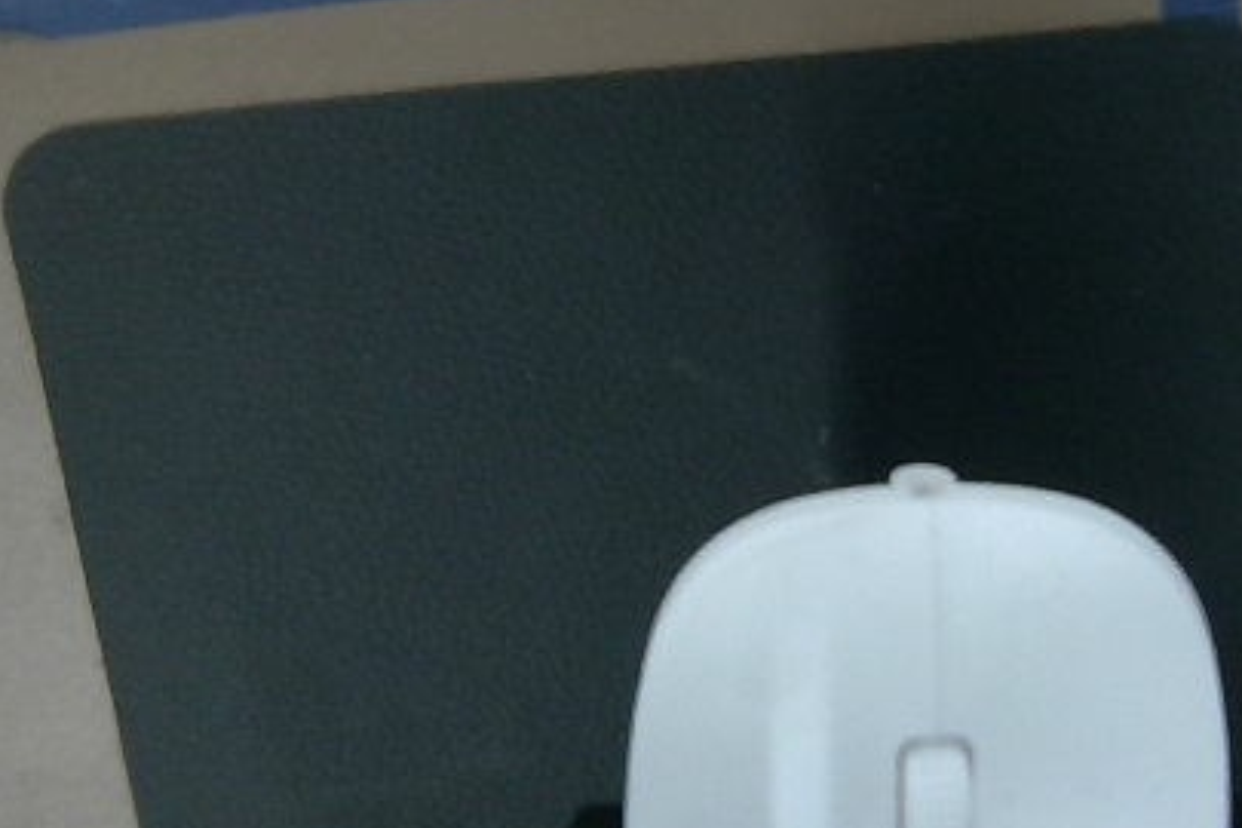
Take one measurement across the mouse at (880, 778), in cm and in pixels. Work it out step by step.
Physical size ≈ 5.7 cm
Edge pixels: (627, 778), (1228, 778)
Size in the image = 1228 − 627 = 601 px
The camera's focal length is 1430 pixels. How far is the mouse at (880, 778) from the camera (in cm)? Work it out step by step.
Depth = focal length × physical size ÷ size in the image = 1430 × 5.7 ÷ 601 = 13.6 cm
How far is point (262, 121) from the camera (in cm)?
18.1
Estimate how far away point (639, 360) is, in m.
0.19
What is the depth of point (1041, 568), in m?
0.14
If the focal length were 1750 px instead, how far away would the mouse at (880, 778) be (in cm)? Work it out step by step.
Depth = focal length × physical size ÷ size in the image = 1750 × 5.7 ÷ 601 = 16.6 cm
